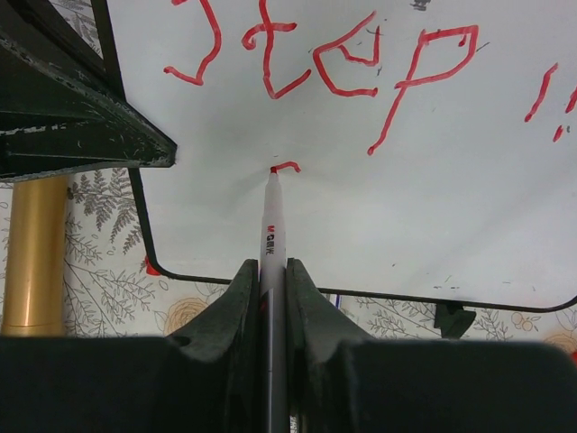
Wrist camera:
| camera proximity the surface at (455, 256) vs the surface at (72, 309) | The surface at (455, 256) |
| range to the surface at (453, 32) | 14.3 cm |
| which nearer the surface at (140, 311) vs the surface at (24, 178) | The surface at (24, 178) |
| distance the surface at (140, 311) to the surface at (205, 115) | 17.9 cm |
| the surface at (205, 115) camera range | 17.3 cm |
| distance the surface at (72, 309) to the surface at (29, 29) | 21.3 cm |
